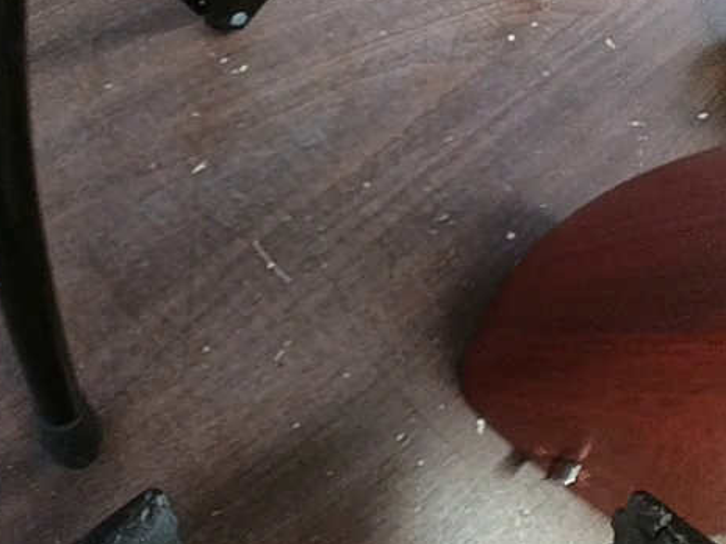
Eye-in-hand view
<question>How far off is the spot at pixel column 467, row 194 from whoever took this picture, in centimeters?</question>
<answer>roughly 19.6 cm</answer>
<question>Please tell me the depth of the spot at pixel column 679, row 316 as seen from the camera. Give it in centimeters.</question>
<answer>roughly 9.4 cm</answer>
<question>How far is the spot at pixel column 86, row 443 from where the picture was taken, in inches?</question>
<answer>roughly 5.1 in</answer>
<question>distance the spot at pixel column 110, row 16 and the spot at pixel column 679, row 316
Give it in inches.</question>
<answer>roughly 9.3 in</answer>
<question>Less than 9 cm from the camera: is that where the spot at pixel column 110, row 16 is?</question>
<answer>no</answer>
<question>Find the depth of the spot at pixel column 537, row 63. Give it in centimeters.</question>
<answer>roughly 23.0 cm</answer>
